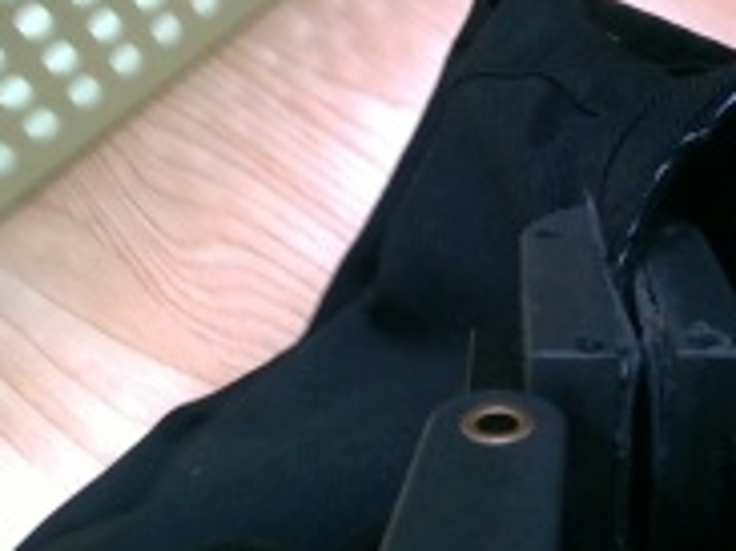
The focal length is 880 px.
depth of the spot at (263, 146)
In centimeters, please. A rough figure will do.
It's 27 cm away.
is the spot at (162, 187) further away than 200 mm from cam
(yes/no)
Yes
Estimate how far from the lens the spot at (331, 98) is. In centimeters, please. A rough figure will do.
Maybe 28 cm.
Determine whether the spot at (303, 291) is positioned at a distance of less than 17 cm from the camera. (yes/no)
No
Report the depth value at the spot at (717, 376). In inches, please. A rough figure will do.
Around 3 in.
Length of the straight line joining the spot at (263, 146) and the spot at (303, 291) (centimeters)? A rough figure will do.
5 cm
